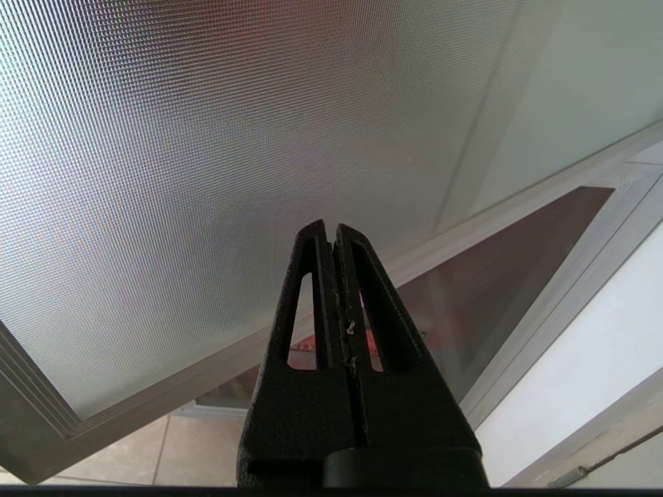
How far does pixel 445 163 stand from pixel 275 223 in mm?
97

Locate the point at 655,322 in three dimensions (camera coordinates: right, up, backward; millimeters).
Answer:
(383, -88, -563)

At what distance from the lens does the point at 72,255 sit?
0.138m

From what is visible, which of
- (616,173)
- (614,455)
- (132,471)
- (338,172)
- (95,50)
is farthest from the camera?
(132,471)

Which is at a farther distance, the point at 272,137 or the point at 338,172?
the point at 338,172

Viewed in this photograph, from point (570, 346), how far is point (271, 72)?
28.75 inches

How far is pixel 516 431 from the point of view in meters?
0.871

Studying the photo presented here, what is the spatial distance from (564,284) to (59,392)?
2.125ft

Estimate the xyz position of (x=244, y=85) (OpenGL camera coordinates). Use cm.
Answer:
(-2.8, 5.2, -14.1)

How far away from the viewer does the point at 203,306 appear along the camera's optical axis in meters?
0.187

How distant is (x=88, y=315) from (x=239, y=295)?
6.3 cm

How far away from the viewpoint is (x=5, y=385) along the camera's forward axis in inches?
5.94

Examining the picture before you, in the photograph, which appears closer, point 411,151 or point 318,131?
point 318,131

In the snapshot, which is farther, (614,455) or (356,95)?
(614,455)

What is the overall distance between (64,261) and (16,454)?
3.61 inches

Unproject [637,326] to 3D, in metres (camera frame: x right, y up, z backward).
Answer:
(0.380, -0.098, -0.591)

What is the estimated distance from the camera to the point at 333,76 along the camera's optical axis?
15.8 centimetres

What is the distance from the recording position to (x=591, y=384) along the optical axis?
67.1 centimetres

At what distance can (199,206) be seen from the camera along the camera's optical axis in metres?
0.158

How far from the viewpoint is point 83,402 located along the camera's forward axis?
17.5 centimetres

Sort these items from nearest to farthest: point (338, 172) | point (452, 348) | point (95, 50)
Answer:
point (95, 50) < point (338, 172) < point (452, 348)

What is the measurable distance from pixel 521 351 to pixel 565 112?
0.600m

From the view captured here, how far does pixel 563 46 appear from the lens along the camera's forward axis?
232 mm
